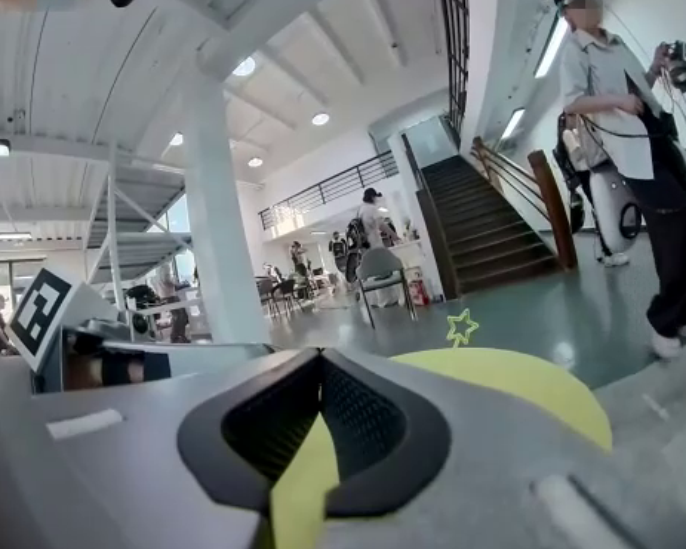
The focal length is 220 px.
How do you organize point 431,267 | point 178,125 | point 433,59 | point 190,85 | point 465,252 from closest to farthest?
1. point 190,85
2. point 178,125
3. point 431,267
4. point 465,252
5. point 433,59

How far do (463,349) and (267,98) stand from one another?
23.834 ft

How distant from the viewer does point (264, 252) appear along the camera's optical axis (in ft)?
24.54

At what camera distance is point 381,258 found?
7.082 ft

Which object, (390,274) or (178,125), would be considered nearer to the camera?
(178,125)

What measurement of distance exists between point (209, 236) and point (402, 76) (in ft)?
24.71

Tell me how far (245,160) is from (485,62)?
26.051 ft

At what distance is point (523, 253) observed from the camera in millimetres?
2276

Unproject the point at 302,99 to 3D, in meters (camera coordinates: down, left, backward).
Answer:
(-5.251, 1.153, -5.463)

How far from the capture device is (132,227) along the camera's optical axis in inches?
61.71

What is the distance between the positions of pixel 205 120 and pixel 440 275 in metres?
2.52

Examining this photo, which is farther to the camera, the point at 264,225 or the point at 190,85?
the point at 264,225

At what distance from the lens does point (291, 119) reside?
623.1 centimetres

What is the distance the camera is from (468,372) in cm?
49.5

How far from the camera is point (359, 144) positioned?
247.86 inches

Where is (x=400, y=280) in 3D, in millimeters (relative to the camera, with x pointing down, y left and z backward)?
(67, -594, -2303)

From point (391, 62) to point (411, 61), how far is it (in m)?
0.65

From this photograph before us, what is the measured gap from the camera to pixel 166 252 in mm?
1447

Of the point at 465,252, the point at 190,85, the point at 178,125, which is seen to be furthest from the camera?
the point at 465,252

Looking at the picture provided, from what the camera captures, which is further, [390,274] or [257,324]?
[390,274]

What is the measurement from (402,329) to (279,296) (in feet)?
10.54

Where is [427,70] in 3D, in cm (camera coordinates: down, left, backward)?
(-593.5, -267.7, -485.7)

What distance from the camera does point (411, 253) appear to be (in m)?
2.58
